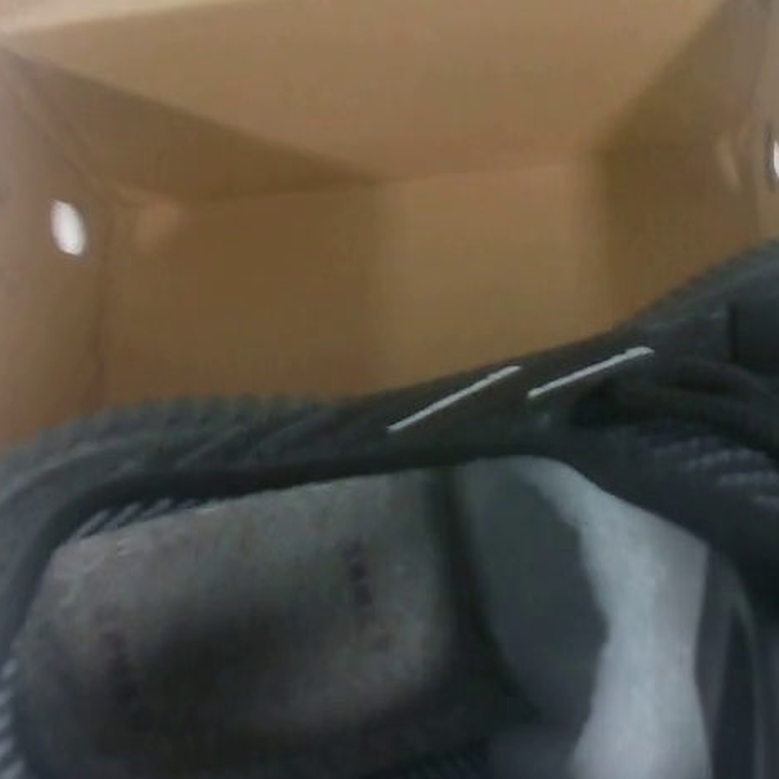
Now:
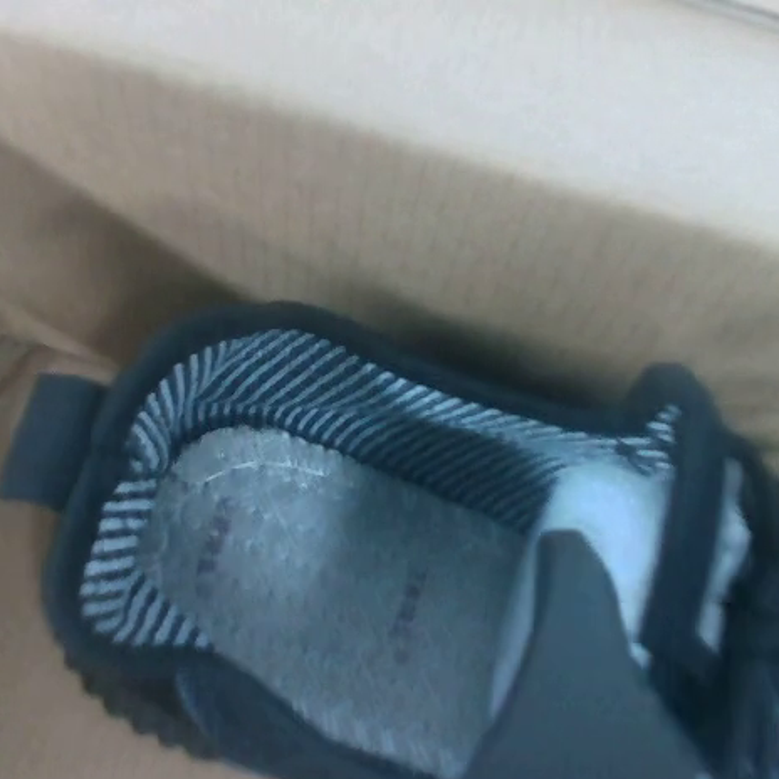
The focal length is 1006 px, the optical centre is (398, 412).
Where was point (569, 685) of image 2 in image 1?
on the gripper
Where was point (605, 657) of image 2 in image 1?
on the gripper
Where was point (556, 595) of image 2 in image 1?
on the gripper
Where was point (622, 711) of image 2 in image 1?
on the gripper
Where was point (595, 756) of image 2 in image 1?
on the gripper
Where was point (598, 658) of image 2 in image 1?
on the gripper
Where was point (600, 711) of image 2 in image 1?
on the gripper
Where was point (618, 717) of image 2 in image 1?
on the gripper
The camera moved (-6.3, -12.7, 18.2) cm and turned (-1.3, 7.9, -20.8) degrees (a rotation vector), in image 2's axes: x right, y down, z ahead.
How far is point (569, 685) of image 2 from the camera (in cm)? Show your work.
Match in image 1: it moves with the camera, so can't triangulate
Depth by eye ≈ 8.8 cm
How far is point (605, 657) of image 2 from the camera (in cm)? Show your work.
Match in image 1: it moves with the camera, so can't triangulate
Depth by eye ≈ 9.2 cm
